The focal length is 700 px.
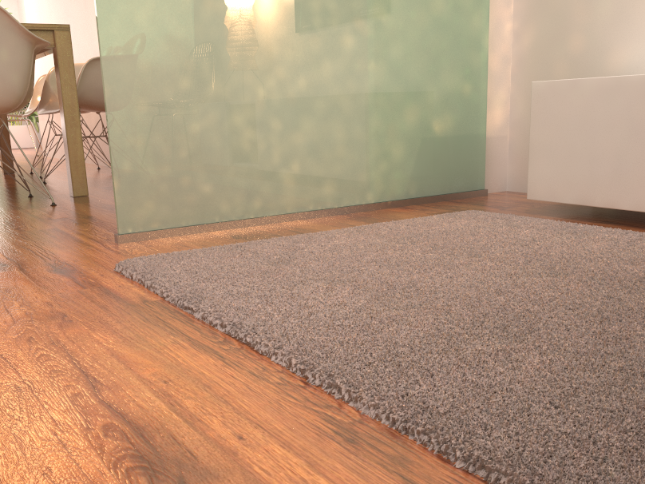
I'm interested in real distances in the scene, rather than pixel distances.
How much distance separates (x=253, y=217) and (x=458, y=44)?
110 centimetres

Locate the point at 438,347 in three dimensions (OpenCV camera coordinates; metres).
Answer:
(0.18, 0.16, 1.08)

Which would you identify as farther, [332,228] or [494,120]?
[494,120]

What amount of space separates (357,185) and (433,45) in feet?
2.02

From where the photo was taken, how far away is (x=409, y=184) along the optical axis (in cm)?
277

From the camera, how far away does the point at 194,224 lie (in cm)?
230

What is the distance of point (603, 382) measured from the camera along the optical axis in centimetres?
92

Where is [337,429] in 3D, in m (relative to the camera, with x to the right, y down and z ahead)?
(0.02, 0.23, 0.85)

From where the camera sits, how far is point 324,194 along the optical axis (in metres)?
2.56

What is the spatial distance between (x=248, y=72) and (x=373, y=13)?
0.55 m

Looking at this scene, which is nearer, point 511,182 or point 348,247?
point 348,247

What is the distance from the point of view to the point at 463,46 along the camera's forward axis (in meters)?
2.83

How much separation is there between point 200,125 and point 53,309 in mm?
990

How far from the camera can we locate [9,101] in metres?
3.06

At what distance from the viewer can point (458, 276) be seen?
4.99 feet

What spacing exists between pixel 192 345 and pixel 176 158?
3.82 feet

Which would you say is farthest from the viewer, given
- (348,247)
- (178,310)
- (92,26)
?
(92,26)

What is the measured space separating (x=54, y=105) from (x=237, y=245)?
9.00ft

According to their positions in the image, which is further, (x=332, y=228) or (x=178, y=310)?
(x=332, y=228)

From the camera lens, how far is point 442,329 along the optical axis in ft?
3.80

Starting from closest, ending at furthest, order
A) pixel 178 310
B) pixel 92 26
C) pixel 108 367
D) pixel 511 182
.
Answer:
1. pixel 108 367
2. pixel 178 310
3. pixel 511 182
4. pixel 92 26

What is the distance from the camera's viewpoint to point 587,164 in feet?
7.41

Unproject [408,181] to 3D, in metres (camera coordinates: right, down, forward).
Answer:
(0.33, -0.23, 2.77)
